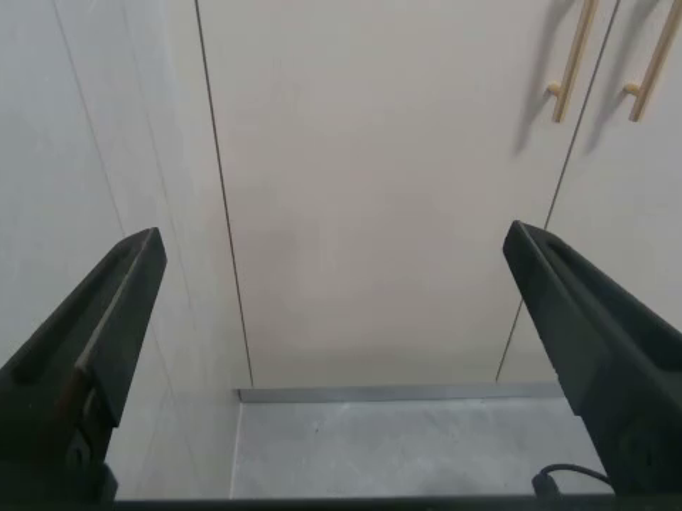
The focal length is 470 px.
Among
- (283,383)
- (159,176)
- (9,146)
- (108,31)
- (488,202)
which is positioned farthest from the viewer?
(283,383)

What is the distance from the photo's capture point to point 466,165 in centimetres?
52.8

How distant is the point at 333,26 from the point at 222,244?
10.92 inches

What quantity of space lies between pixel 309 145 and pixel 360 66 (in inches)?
3.74

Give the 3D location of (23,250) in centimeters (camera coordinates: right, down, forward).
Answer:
(-14.4, -0.2, 19.8)

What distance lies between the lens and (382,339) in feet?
2.282

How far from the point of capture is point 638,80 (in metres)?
0.488

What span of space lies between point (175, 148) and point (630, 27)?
442 millimetres

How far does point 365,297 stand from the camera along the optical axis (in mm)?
638

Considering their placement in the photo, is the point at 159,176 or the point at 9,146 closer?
the point at 9,146

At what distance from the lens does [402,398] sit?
0.844 meters

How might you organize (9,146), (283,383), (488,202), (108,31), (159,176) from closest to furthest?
(9,146), (108,31), (159,176), (488,202), (283,383)

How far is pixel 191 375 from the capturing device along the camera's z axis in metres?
0.482

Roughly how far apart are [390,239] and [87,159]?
38.7 centimetres

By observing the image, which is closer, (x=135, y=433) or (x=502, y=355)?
(x=135, y=433)

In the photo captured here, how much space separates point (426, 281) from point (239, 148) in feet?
0.996

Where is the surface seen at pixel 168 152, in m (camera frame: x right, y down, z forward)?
(-0.153, -0.091, 0.400)

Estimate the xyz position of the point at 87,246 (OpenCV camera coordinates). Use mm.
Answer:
(-147, -5, 257)

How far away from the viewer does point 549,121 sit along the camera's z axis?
19.88 inches

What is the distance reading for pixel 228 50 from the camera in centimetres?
41.6

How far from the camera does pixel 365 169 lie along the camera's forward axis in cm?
51.7

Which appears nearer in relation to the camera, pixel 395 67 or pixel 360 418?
pixel 395 67

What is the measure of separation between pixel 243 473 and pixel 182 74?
1.984 ft
